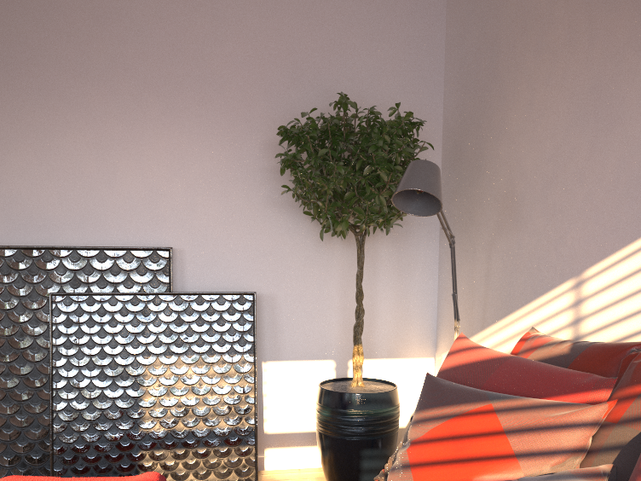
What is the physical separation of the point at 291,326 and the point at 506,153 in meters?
1.49

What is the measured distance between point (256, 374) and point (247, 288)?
19.2 inches

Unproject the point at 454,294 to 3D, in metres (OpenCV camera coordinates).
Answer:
(0.61, 0.25, 3.41)

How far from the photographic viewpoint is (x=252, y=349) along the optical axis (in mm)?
3918

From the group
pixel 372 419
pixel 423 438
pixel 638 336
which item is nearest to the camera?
pixel 423 438

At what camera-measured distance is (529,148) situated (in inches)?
129

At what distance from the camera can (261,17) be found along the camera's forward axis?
4104 millimetres

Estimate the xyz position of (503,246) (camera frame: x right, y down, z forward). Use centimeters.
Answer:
(85, 3, 350)

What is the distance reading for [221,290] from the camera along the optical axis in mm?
4077

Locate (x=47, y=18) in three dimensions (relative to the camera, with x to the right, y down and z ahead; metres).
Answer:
(-1.35, -1.09, 3.89)

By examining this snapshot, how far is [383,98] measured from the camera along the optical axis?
13.9ft

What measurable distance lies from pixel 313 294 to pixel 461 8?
1703 mm

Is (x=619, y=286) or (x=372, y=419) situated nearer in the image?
(x=619, y=286)

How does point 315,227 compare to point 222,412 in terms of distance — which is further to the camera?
point 315,227

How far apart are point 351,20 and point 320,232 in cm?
115

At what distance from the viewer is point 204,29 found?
13.3 ft

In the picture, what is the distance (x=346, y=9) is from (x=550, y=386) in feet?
8.80

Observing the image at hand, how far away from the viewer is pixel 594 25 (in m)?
2.82

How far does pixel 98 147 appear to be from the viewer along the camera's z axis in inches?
155

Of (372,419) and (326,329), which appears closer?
(372,419)

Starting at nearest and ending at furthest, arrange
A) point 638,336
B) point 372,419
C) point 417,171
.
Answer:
point 638,336
point 417,171
point 372,419

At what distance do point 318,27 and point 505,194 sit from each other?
1430 millimetres

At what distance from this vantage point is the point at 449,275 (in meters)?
4.15
